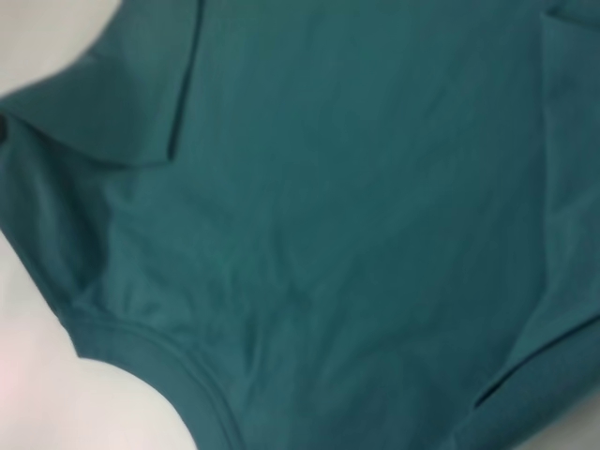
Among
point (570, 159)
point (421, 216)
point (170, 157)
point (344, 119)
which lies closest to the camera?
point (570, 159)

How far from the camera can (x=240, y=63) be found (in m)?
0.371

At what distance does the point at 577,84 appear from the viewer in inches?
8.95

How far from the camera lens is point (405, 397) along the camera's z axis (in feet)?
0.763

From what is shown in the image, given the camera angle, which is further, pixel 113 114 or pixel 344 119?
pixel 113 114

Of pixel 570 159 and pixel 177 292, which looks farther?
pixel 177 292

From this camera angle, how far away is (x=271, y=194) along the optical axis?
316mm

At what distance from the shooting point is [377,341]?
0.813 feet

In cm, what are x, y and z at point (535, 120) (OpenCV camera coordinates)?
(9.4, -4.4, 23.5)

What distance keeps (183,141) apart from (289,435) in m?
0.210

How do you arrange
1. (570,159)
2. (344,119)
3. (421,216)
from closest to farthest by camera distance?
1. (570,159)
2. (421,216)
3. (344,119)

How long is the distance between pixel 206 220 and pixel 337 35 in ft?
0.434

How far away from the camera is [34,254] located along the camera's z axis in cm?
39.3

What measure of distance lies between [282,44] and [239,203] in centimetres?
10.4

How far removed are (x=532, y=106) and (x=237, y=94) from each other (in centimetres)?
18.9

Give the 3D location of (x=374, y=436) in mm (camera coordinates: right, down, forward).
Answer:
(28, 86, 236)

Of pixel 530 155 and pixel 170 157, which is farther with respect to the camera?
pixel 170 157

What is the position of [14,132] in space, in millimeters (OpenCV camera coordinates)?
(-194, -63, 382)

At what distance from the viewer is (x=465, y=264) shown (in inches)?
9.25

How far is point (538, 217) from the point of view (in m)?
0.223

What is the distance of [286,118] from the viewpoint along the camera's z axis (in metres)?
0.329

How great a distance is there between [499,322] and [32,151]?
1.052 ft

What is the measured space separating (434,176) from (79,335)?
0.851 ft
